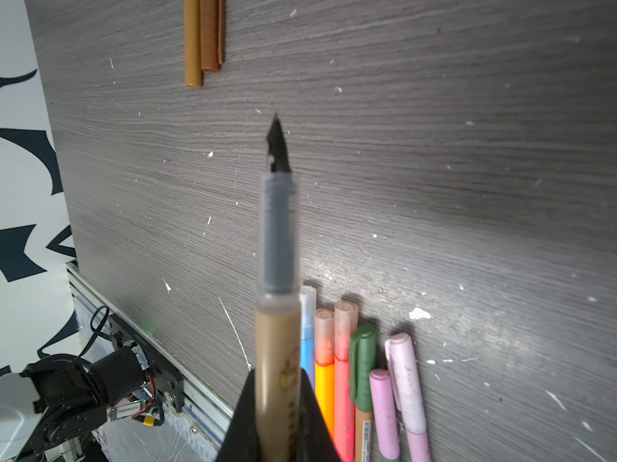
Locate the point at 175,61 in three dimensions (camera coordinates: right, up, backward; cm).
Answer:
(-11.9, 14.2, -22.0)

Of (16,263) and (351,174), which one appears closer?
(351,174)

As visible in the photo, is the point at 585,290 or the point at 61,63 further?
the point at 61,63

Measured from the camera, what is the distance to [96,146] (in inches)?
13.23

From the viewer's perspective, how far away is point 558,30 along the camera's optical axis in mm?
111

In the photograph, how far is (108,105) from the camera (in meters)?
0.295

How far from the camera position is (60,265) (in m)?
0.514

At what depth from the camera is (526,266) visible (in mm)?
132

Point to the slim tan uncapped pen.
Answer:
[277, 339]

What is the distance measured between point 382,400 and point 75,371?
0.387 m

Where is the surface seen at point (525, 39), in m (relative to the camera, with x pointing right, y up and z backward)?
(0.087, 0.073, -0.116)

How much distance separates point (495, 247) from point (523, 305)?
0.029 meters

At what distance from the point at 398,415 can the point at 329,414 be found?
4.8cm

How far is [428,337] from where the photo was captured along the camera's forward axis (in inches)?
6.38

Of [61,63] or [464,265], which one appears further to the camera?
[61,63]

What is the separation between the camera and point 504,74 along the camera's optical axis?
121 mm

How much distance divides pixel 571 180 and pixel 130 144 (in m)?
0.368

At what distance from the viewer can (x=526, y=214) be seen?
12.8 cm
